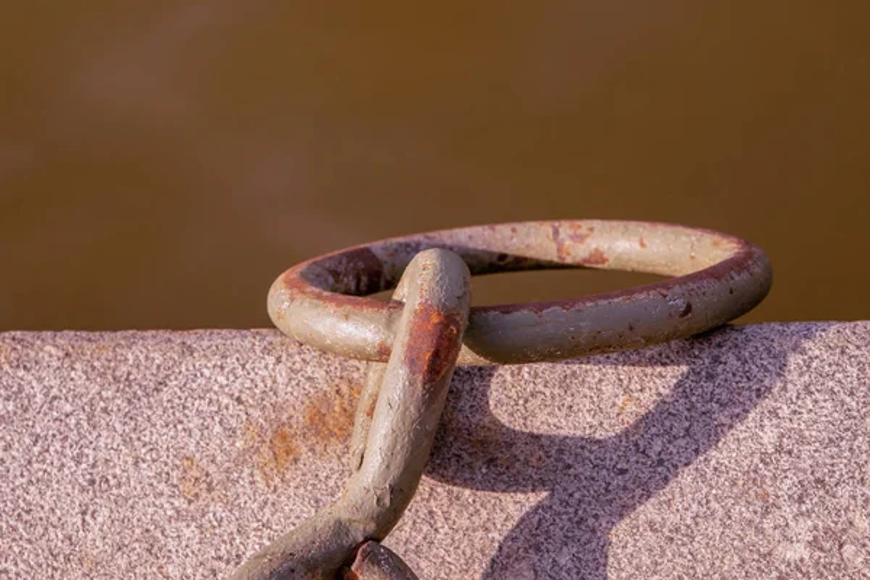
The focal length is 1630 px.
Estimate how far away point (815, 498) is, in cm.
56.2
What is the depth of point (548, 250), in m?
0.693
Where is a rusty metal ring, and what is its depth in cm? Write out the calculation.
Location: (529, 325)
Edges: (268, 303), (769, 277)
Size in the image = √((769 − 268)² + (303 − 277)²) = 502 px
True size ≈ 18.0 cm
Distance = focal length × true size ÷ size in the image = 1630 × 18.0 ÷ 502 = 58.4 cm
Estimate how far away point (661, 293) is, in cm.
56.6
